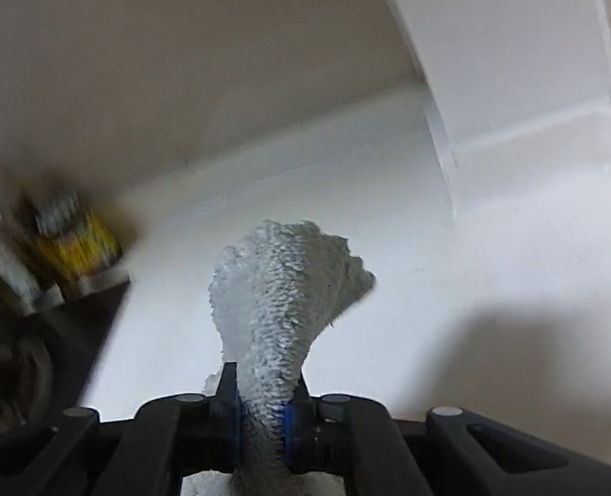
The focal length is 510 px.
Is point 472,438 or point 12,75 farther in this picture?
point 12,75

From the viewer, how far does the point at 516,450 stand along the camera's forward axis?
0.07m

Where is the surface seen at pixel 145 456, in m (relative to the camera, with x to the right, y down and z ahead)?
(-0.025, 0.032, 0.071)

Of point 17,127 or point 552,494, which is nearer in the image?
point 552,494

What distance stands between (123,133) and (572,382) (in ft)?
1.63

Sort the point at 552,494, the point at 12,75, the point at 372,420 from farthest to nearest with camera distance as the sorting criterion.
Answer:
the point at 12,75, the point at 372,420, the point at 552,494

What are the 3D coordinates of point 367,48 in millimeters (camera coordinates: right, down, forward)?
(62, -197, 474)

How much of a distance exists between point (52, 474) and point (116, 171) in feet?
1.80

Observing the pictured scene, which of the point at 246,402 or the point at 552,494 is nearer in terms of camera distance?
the point at 552,494

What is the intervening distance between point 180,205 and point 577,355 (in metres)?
0.45

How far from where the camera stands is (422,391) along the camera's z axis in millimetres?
303

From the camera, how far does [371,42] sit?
47.0cm

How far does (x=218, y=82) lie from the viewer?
50.1 cm

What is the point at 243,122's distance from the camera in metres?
0.53

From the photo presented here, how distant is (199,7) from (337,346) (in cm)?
34.5

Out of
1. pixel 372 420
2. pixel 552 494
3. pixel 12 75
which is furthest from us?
pixel 12 75

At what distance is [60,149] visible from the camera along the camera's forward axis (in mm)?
549

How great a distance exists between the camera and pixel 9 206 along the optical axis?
0.59 metres

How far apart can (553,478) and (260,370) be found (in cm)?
7.1

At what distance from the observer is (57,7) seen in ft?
1.47

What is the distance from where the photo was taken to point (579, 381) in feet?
0.84

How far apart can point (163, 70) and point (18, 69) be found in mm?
179

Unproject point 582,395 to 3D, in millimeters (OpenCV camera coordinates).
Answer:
(157, 81, 248)
